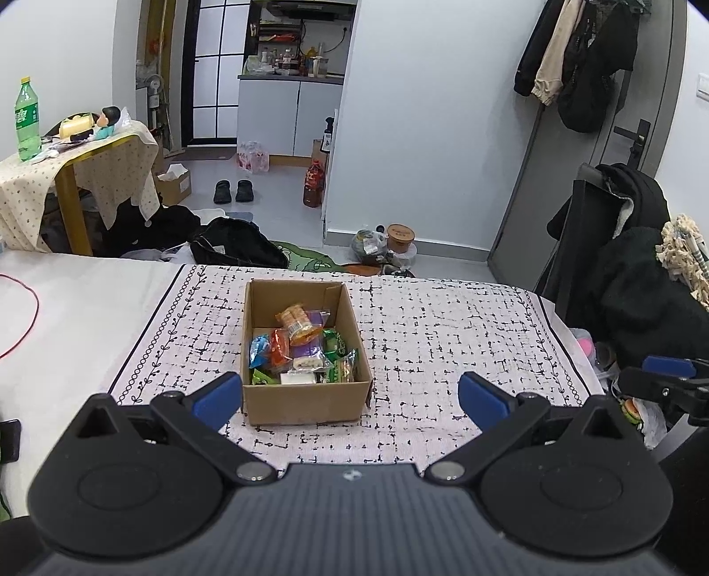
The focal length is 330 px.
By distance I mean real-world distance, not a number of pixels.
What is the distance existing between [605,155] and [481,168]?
666mm

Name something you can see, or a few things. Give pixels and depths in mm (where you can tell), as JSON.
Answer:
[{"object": "brown cardboard box", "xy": [306, 401], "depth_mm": 374}, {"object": "black-and-white patterned cloth", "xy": [443, 336], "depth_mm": 585}, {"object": "white table", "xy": [79, 310], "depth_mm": 496}, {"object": "red cable", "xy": [37, 301]}, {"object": "green bottle", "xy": [26, 119]}]

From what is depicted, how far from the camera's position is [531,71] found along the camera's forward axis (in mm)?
960

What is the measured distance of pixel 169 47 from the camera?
2067 millimetres

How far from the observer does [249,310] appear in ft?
1.567

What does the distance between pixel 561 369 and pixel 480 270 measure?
50.01 inches

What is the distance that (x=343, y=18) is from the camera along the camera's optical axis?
2.126 m

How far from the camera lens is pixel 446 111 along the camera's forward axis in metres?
1.273

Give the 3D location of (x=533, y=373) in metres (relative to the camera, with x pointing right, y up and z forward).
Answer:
(0.332, -0.141, 0.521)

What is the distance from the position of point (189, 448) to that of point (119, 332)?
22.02 inches

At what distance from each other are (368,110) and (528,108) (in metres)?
0.781

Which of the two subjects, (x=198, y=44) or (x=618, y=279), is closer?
(x=618, y=279)

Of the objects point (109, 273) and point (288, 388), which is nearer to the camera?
point (288, 388)

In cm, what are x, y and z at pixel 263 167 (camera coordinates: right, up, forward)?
(-67.1, 99.1, 234.0)

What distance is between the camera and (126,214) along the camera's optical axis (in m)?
1.210

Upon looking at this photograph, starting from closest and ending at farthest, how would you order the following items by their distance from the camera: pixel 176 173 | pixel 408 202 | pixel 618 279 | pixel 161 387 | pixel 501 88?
pixel 161 387, pixel 618 279, pixel 501 88, pixel 408 202, pixel 176 173

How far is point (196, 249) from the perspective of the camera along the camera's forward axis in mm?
1139

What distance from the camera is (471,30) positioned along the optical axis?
1.001 m
